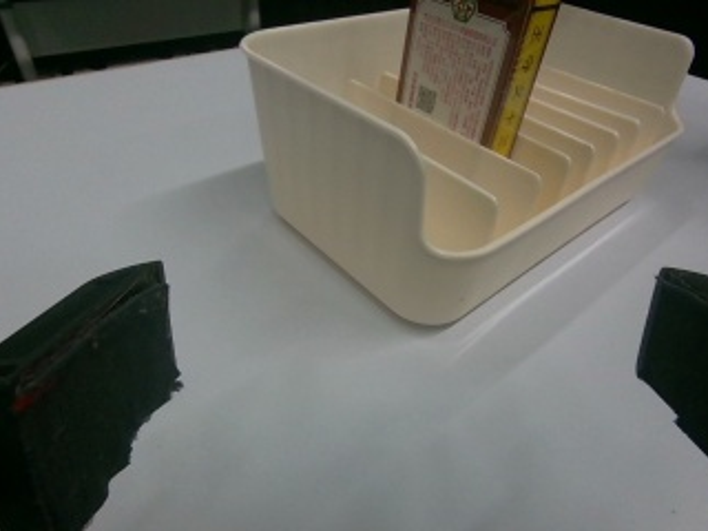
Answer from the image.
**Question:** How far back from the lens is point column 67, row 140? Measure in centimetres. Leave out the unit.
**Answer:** 32.7

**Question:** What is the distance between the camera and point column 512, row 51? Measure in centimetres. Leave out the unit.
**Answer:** 20.4

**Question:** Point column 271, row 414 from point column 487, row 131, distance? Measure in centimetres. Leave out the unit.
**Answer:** 16.1

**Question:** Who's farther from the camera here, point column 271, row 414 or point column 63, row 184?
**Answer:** point column 63, row 184

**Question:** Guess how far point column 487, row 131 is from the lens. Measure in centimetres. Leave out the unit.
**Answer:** 22.8

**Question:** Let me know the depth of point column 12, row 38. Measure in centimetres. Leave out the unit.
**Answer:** 132.6

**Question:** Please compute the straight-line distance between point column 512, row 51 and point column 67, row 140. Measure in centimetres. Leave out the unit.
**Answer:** 29.0

